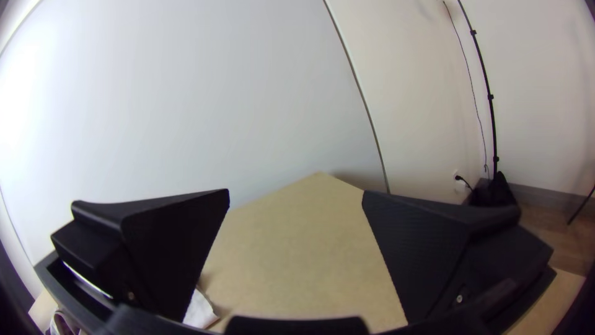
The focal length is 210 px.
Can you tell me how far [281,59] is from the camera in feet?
2.011

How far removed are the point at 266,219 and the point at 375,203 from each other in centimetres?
37.2

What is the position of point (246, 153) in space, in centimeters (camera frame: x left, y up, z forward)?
(14.0, -3.4, 59.2)

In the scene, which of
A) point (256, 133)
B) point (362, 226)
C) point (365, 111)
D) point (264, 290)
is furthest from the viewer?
point (365, 111)

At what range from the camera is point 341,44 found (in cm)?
68.2

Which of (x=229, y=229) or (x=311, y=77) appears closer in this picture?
(x=229, y=229)

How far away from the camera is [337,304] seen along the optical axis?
176mm

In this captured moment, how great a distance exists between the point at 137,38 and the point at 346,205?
2.346ft

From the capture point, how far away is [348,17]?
67.7cm

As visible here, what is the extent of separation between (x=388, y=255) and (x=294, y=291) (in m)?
0.197

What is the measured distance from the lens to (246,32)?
56.9 cm

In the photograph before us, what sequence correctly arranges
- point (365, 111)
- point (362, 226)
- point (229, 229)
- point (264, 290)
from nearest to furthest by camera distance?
point (264, 290)
point (362, 226)
point (229, 229)
point (365, 111)

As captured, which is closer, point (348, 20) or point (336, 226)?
point (336, 226)

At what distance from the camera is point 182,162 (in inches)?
20.85

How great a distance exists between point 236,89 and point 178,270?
565 mm

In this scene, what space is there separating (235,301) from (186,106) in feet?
1.613

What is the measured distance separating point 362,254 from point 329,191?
219 mm

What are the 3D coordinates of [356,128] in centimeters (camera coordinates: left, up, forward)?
(-20.7, 4.4, 71.3)

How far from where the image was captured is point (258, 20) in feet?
1.898

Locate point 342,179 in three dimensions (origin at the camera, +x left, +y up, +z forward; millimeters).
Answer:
(-155, -128, 702)

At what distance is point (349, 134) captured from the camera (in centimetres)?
70.5

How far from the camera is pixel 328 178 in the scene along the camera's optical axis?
526 millimetres
